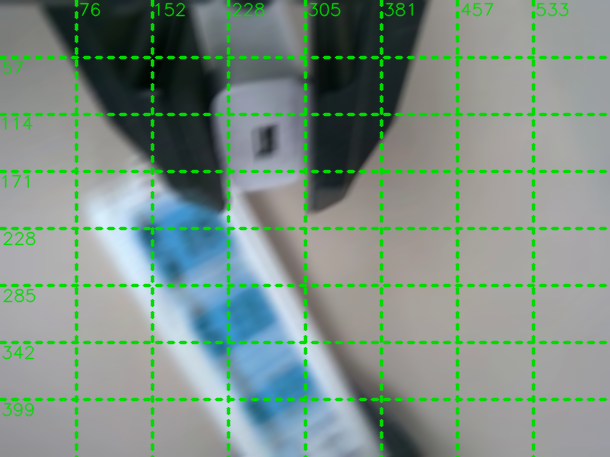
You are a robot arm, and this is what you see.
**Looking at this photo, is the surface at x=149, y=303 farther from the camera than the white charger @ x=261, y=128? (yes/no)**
yes

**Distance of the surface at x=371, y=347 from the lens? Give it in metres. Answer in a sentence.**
The camera is separated from the surface at x=371, y=347 by 0.203 metres.

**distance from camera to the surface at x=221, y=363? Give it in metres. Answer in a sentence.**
The depth of the surface at x=221, y=363 is 0.159 metres.

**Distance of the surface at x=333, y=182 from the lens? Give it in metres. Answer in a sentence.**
The camera sees the surface at x=333, y=182 at a depth of 0.082 metres.

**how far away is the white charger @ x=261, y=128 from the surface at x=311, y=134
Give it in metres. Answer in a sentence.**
From the surface at x=311, y=134 to the white charger @ x=261, y=128 it is 0.013 metres.

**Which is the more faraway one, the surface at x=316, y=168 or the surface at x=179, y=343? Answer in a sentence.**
Between the surface at x=179, y=343 and the surface at x=316, y=168, the one that lies farther from the camera is the surface at x=179, y=343.

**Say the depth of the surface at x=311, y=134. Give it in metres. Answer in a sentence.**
The depth of the surface at x=311, y=134 is 0.076 metres.

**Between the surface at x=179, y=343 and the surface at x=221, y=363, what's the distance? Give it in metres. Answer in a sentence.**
The real-world distance between the surface at x=179, y=343 and the surface at x=221, y=363 is approximately 0.020 metres.

